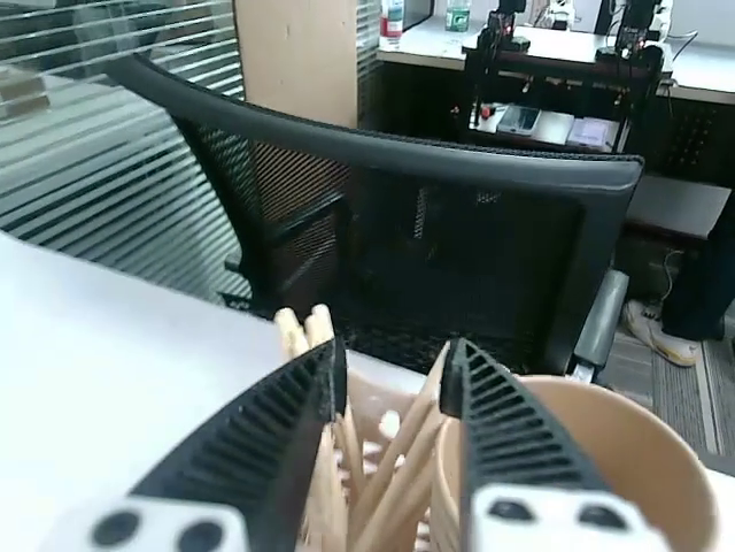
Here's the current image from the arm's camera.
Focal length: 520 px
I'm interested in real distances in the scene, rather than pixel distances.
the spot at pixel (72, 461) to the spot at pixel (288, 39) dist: 30 in
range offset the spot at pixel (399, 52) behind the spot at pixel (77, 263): 35 in
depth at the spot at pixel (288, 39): 36 in
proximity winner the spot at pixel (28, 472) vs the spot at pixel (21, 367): The spot at pixel (28, 472)
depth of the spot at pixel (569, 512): 3 in
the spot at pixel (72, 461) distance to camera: 15 in
